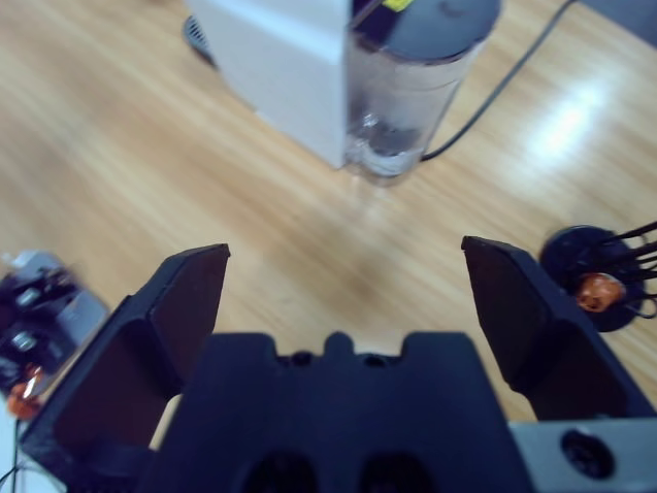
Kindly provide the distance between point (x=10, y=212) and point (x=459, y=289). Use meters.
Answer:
0.504 m
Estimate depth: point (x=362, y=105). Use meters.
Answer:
0.245 m
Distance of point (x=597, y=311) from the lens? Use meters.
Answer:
0.290 m
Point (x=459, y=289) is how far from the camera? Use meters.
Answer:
0.310 m
